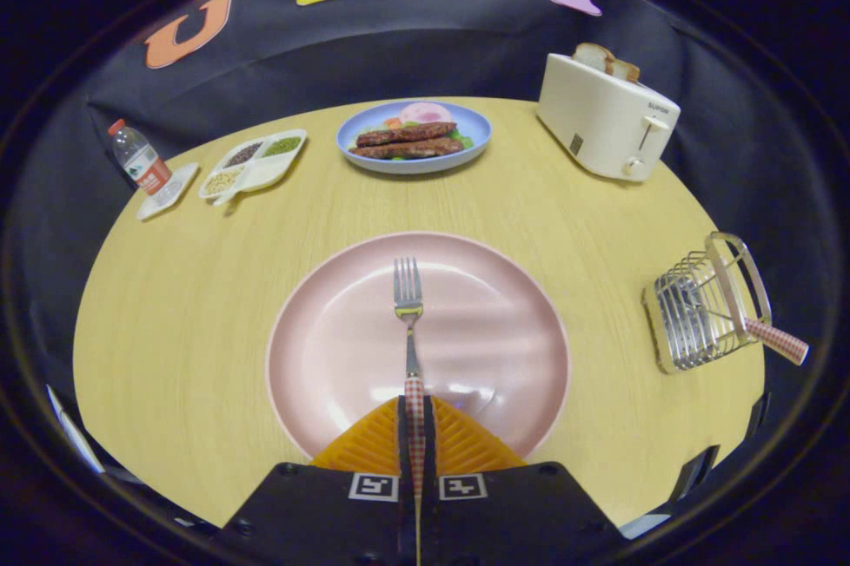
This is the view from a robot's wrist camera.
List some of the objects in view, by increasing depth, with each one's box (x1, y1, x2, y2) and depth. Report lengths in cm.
1. pink plate: [267, 232, 571, 457], 18.7 cm
2. white divided dish: [198, 129, 307, 206], 29.3 cm
3. blue plate: [336, 99, 492, 174], 34.1 cm

